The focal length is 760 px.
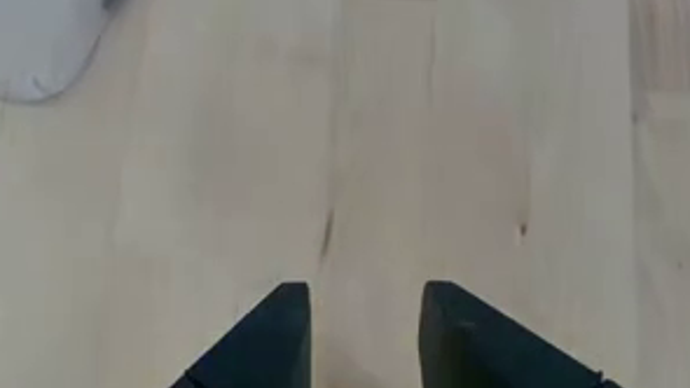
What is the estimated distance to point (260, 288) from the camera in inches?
13.39

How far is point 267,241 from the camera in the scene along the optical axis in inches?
13.62

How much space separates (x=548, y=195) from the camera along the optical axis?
0.355 m

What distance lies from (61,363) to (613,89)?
28.6 centimetres

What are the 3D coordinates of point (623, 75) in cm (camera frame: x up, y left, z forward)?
(5.6, -13.2, 37.2)

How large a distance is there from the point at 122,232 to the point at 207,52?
0.322ft

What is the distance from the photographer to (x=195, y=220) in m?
0.348

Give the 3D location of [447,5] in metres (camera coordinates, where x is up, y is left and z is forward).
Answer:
(0.093, -0.050, 0.381)

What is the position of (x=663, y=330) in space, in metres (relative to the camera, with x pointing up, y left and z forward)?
(-0.060, -0.138, 0.339)

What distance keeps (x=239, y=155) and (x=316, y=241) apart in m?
0.056

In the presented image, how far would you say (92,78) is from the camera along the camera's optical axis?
14.48 inches

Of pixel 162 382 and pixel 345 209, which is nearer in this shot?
pixel 162 382

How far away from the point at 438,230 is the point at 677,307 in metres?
0.109

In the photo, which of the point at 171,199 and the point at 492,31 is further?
the point at 492,31

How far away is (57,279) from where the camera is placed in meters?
0.340

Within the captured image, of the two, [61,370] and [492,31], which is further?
[492,31]

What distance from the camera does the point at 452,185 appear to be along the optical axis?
13.98 inches

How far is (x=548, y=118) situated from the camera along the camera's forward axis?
1.198ft

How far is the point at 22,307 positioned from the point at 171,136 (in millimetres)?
105

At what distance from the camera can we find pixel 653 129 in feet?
1.197

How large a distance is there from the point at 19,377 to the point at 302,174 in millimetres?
157
